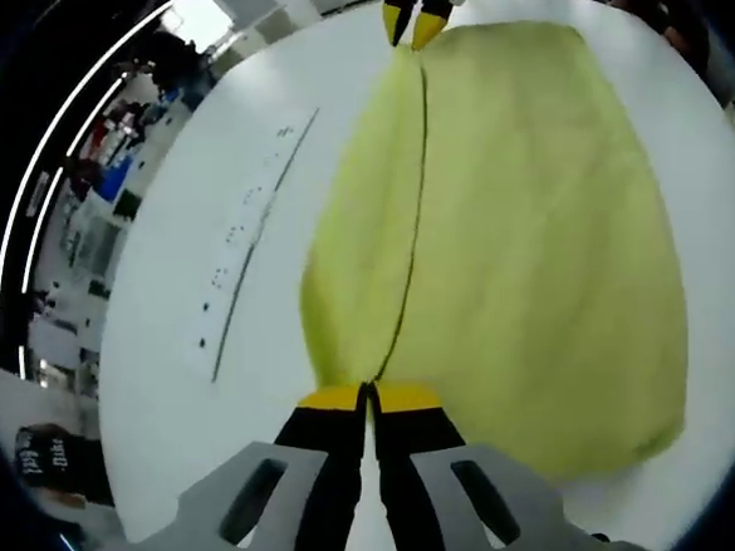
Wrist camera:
Prompt: How distant is pixel (x=181, y=439) from the white table near (x=181, y=388)?
Response: 5.9 centimeters.

Prompt: Tell me the distance from the viewpoint to the white table near (x=181, y=388).
Response: 20.1 centimeters.

Prompt: Figure out the depth difference between pixel (x=253, y=111) and the closer pixel (x=337, y=68)
Response: 5.8 centimeters.

Prompt: Between pixel (x=337, y=68) and pixel (x=194, y=388), what's the distance?
Response: 39.0 centimeters.

Prompt: Can you tell how far pixel (x=334, y=260) is from the camera?
Response: 16.9 centimeters.

Prompt: I want the depth gap: how far behind pixel (x=194, y=388) is pixel (x=274, y=98)?
Response: 10.8 centimeters.

Prompt: What's the depth of pixel (x=181, y=439) in this frame?
Response: 18.5 centimeters.

Prompt: Measure the straight-line distance from pixel (x=253, y=111) to pixel (x=334, y=260).
Response: 31.6 centimeters.

